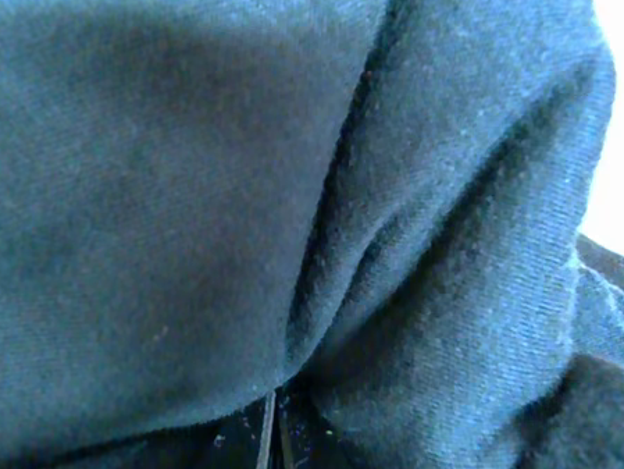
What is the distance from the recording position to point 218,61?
78 millimetres

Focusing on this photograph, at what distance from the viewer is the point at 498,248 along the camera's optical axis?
8.4cm

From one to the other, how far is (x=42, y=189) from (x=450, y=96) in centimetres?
7.3

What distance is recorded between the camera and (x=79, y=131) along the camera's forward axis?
75mm

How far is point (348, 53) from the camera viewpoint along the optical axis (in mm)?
83

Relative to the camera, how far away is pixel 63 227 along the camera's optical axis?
7.4cm

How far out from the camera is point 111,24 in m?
0.08

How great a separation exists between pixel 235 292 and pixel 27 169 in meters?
0.04

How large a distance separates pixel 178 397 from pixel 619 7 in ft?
1.03

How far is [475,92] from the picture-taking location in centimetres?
8.2

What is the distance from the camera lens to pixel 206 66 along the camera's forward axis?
7.8 cm

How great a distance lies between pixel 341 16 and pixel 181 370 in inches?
2.73

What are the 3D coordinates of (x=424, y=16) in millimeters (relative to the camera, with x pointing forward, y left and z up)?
(84, -20, 40)

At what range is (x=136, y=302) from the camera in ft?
0.25

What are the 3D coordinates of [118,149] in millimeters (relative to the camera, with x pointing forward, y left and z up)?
(76, 33, 15)

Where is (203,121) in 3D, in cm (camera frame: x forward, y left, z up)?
(7.8, 1.9, 2.0)

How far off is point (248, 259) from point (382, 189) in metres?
0.03

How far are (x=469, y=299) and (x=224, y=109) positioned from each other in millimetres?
55
